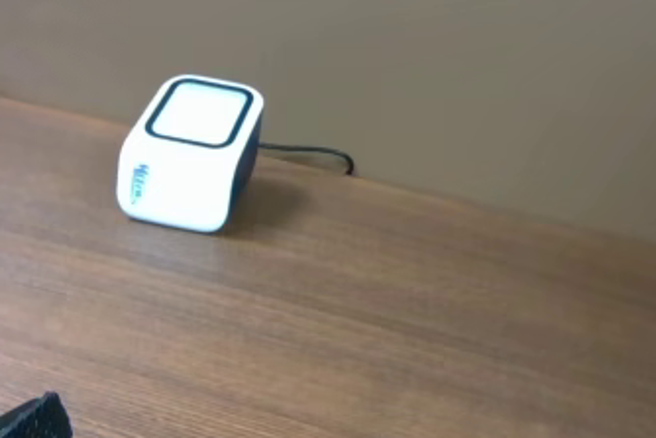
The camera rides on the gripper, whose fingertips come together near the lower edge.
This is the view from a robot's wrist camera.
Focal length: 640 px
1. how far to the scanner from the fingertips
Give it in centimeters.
41.6
